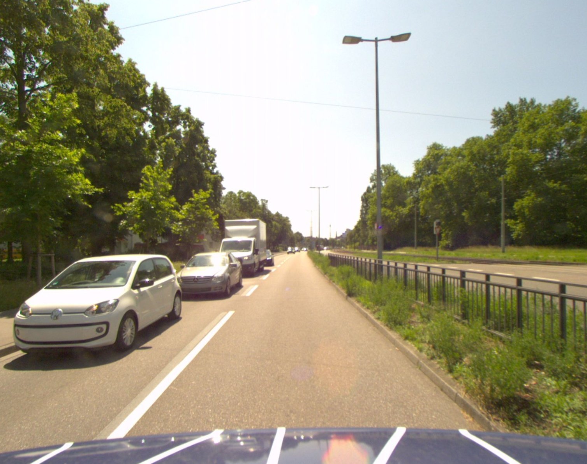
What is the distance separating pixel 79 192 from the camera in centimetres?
1036

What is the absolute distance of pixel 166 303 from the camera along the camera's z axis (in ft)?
23.2

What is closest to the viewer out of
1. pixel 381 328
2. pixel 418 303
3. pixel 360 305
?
pixel 381 328

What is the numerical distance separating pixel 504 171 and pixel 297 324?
68451 mm

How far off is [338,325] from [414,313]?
1.55m

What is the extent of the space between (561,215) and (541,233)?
423 cm

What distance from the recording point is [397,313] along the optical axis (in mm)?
6545

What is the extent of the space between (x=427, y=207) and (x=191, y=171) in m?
51.3

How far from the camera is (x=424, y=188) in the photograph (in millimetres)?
72922

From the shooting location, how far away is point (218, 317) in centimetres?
834

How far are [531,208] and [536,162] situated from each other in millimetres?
7990

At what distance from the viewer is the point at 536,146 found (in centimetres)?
5719

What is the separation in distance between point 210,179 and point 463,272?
28203mm

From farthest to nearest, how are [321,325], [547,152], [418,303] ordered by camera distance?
[547,152], [418,303], [321,325]

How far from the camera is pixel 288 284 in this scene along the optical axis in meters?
15.2

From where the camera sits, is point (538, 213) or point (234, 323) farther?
point (538, 213)

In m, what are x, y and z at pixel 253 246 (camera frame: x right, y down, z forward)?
(-2.30, 0.83, 19.65)

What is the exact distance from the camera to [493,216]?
60261 millimetres

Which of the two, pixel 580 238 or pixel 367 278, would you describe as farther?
pixel 580 238

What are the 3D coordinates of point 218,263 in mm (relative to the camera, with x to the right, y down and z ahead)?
(-2776, 1148, 12732)

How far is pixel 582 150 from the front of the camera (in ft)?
173

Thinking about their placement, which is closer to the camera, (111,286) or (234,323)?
(111,286)

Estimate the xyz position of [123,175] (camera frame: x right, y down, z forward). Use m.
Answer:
(-11.17, -3.60, 22.94)
